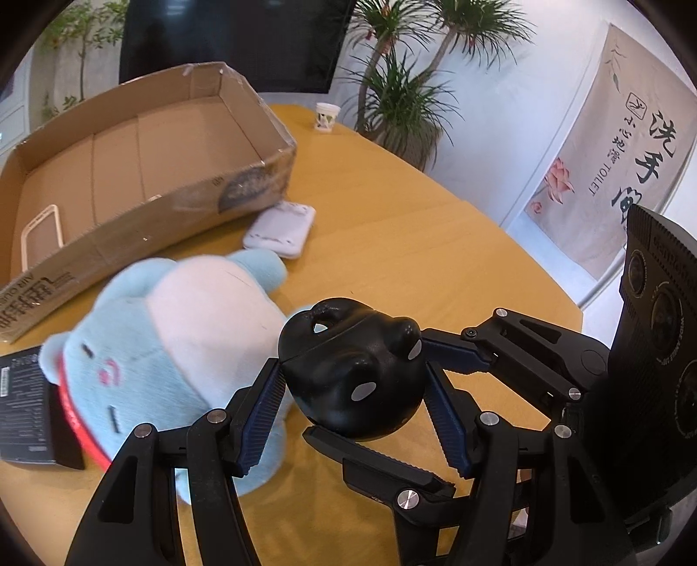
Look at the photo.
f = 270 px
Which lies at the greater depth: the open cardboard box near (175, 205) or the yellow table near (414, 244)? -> the yellow table
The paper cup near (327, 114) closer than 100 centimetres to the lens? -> yes
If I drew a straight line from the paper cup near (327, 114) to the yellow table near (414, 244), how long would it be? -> 50.5 centimetres
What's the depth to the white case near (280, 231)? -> 28.1 centimetres
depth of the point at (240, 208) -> 25.7 centimetres
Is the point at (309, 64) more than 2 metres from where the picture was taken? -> no
